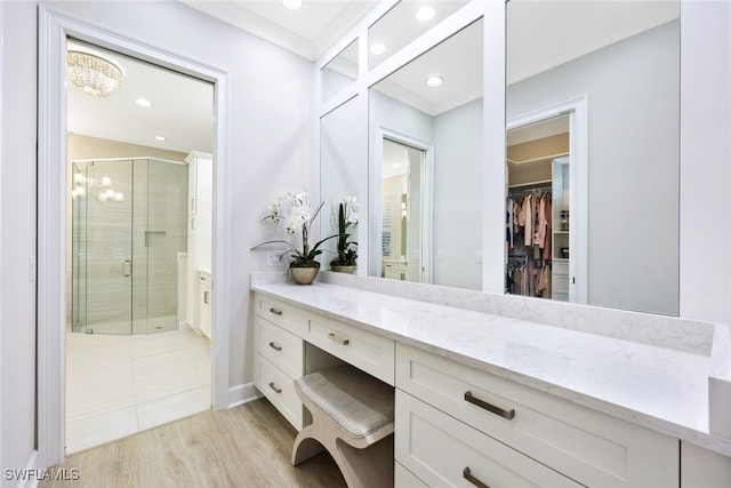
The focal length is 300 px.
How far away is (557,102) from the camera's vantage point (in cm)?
121

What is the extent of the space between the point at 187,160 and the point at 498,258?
13.6 feet

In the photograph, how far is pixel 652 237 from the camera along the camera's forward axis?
99 cm

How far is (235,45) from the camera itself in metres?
2.10

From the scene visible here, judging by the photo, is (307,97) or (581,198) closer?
(581,198)

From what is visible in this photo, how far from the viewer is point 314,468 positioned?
1485mm

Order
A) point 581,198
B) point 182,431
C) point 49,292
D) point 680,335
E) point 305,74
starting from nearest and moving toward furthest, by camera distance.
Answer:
point 680,335, point 581,198, point 49,292, point 182,431, point 305,74

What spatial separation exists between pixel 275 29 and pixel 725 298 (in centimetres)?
276

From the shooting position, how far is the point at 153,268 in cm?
404

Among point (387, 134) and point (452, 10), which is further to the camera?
point (387, 134)

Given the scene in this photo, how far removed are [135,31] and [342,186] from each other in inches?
59.2

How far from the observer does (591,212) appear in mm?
1136

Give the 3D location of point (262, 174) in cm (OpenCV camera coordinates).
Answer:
(-77, -52, 222)

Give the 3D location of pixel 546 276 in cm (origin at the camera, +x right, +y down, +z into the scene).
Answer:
(74, 13, 122)

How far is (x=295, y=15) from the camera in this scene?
2098 millimetres

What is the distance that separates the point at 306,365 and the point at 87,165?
4272 millimetres

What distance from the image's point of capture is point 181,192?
13.7 ft

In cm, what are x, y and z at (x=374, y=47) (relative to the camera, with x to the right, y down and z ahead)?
(6, -131, 200)

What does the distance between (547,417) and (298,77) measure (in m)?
2.64

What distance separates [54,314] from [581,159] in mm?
2493

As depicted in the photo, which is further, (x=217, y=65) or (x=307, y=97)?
(x=307, y=97)

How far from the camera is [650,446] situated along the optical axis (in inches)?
21.6

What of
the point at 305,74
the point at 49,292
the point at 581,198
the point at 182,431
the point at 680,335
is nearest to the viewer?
the point at 680,335
